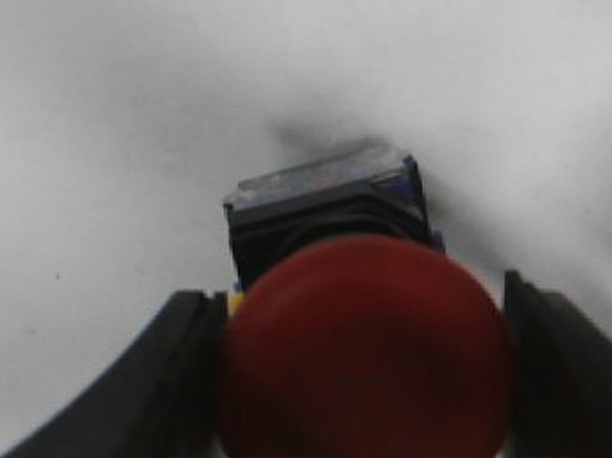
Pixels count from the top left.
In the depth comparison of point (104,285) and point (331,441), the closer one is point (331,441).
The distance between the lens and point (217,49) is 18.5 cm.
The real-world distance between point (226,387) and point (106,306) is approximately 8.8 cm.
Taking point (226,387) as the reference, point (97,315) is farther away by 8.2 cm.
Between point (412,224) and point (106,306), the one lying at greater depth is point (106,306).
